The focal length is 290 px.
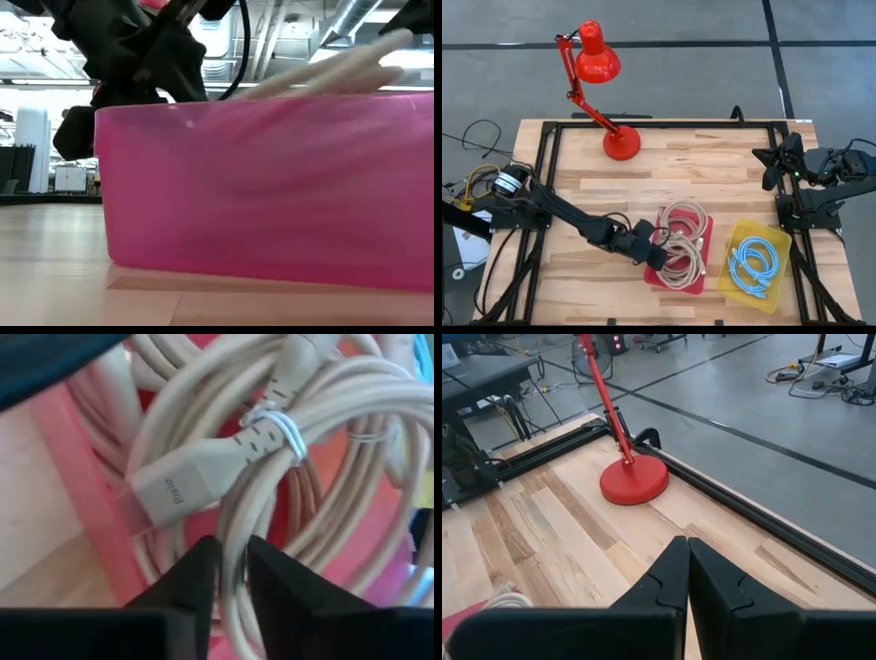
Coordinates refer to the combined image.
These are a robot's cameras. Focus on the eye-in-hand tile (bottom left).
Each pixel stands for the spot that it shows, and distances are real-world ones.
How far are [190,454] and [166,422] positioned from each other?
17mm

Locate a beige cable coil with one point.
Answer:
(311, 452)

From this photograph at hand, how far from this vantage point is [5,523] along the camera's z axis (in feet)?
0.397

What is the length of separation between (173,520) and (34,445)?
0.079 meters

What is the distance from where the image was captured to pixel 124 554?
0.396 ft

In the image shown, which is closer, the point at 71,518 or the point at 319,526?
the point at 71,518

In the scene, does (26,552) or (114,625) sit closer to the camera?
(114,625)

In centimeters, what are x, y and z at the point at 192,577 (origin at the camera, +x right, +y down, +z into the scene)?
(-0.6, 2.0, 7.1)

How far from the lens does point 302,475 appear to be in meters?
0.184

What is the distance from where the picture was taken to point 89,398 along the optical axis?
0.113m

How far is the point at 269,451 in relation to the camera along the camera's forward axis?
0.325 feet

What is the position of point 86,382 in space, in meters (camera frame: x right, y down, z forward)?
(-0.050, -0.043, 0.109)

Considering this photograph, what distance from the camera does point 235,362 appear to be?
0.107m

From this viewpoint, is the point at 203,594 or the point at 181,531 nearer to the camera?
the point at 203,594

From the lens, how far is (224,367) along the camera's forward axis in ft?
0.350

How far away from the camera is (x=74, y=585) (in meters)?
0.138

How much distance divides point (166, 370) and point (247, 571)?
0.266 feet

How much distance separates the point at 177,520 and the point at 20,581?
81 mm
